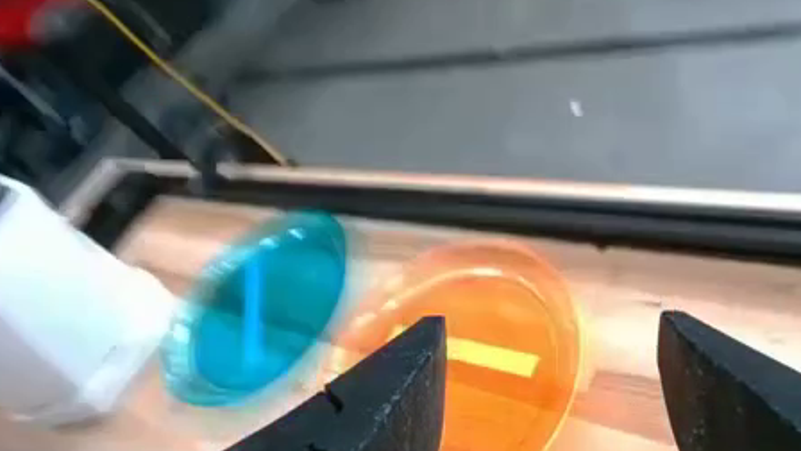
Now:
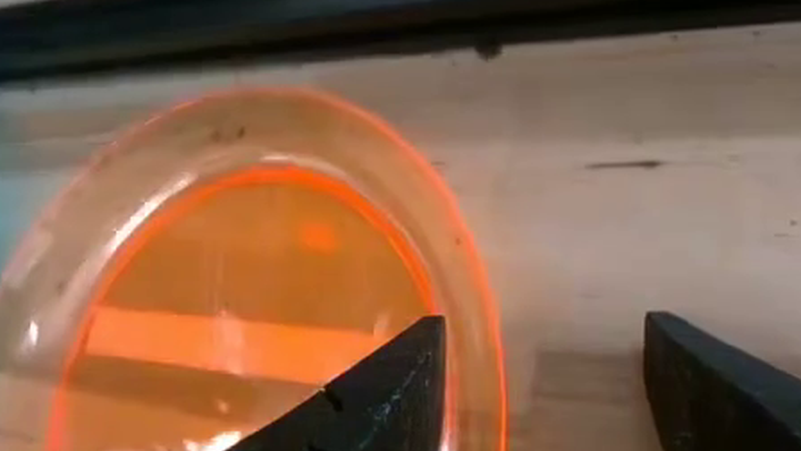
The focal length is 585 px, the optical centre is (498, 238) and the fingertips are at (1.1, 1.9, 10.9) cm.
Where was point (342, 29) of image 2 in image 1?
[541, 227]
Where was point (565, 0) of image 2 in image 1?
[635, 236]
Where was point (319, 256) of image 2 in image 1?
[507, 318]
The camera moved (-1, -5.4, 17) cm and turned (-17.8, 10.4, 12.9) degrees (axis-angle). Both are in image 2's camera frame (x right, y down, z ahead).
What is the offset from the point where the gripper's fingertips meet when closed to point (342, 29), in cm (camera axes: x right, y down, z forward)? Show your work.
In image 1: (541, 227)
Lens distortion: small
With the camera's turn undone = (541, 227) rotated by (17.8, -10.4, -12.9) degrees = (409, 41)
Shift in x = 409 - 342 = 67 px
Pixels from centre = 409 - 498 = -89 px
Depth = (focal length * move right - pixels from centre * move ahead) / shift = (585 * (-1) - (-89) * 17) / 67 = (-585 - (-1513)) / 67 = 928 / 67 = 13.9 cm
Right of the camera = (x - centre x) * depth / focal length = (342 - 498) * 13.9 / 585 = -3.7 cm
Down from the camera = (y - centre y) * depth / focal length = (29 - 238) * 13.9 / 585 = -5.0 cm
From the fingertips = (right, down, depth) - fingertips = (-3.7, -5.0, 13.9) - (1.1, 1.9, 10.9) = (-4.8, -6.9, 3.0) cm
Between the fingers? no
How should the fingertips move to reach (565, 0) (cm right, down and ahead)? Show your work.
In image 1: (635, 236)
Lens distortion: small
With the camera's turn undone = (635, 236) rotated by (17.8, -10.4, -12.9) degrees = (506, 31)
Shift in x = 506 - 565 = -59 px
Pixels from centre = 506 - 498 = 8 px
Depth = (focal length * move right - pixels from centre * move ahead) / shift = (585 * (-1) - 8 * 17) / (-59) = (-585 - 136) / (-59) = -721 / (-59) = 12.2 cm
Right of the camera = (x - centre x) * depth / focal length = (565 - 498) * 12.2 / 585 = 1.4 cm
Down from the camera = (y - centre y) * depth / focal length = (0 - 238) * 12.2 / 585 = -5.0 cm
From the fingertips = (right, down, depth) - fingertips = (1.4, -5.0, 12.2) - (1.1, 1.9, 10.9) = (0.3, -6.9, 1.3) cm
Between the fingers? no
